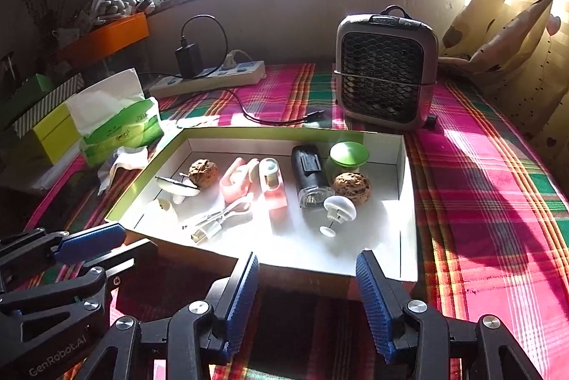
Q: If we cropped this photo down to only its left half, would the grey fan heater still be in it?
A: no
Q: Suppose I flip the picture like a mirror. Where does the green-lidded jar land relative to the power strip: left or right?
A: left
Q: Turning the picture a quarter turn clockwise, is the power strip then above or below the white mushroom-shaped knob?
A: above
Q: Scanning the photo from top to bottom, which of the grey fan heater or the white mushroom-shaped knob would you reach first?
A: the grey fan heater
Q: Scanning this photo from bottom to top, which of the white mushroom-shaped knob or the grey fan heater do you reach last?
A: the grey fan heater
